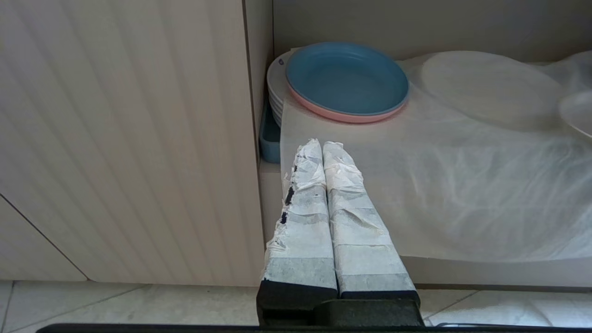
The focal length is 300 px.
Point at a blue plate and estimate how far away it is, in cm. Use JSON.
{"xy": [344, 77], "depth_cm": 51.1}
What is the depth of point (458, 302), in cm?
75.0
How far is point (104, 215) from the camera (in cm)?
49.8
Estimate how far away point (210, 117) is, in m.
0.35
